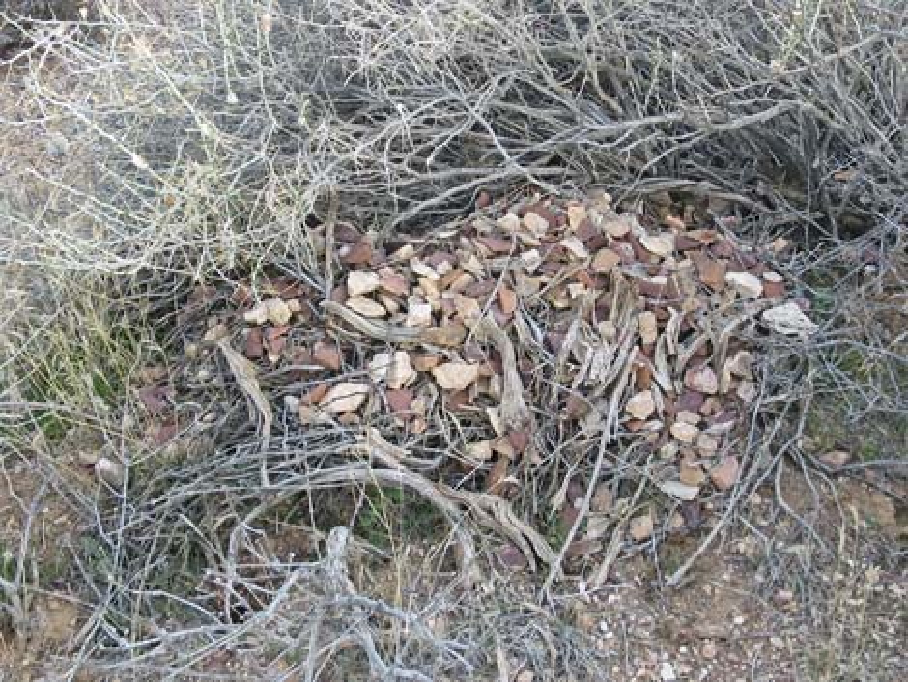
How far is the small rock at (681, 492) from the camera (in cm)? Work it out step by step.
Opposite edges: (657, 485), (697, 495)
Real size ≈ 9.0 cm
Apparent size = √((697 - 657)² + (495 - 485)²) = 41 px
Focal length ≈ 1170 px
Depth = focal length · real size / apparent size = 1170 · 9.0 / 41 = 256.8 cm
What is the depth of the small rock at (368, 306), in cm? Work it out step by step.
Opposite edges: (347, 298), (386, 315)
Real size ≈ 9.8 cm
Apparent size = √((386 - 347)² + (315 - 298)²) = 43 px
Depth = focal length · real size / apparent size = 1170 · 9.8 / 43 = 266.7 cm
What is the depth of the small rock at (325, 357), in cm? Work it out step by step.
Opposite edges: (312, 355), (342, 355)
Real size ≈ 7.1 cm
Apparent size = 342 - 312 = 30 px
Depth = focal length · real size / apparent size = 1170 · 7.1 / 30 = 276.9 cm
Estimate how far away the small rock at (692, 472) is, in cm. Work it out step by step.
Opposite edges: (686, 459), (686, 485)
Real size ≈ 5.7 cm
Apparent size = 485 - 459 = 26 px
Depth = focal length · real size / apparent size = 1170 · 5.7 / 26 = 256.5 cm
